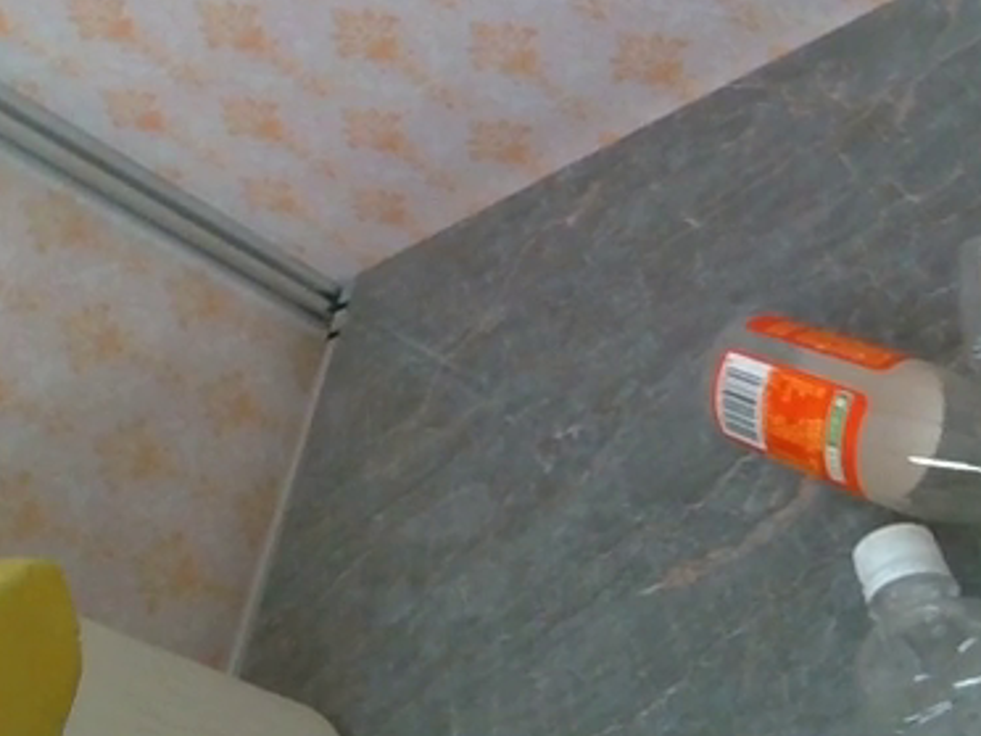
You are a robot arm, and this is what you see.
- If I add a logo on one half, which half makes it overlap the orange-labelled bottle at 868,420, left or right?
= right
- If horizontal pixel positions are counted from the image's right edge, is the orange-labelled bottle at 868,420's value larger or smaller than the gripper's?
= smaller
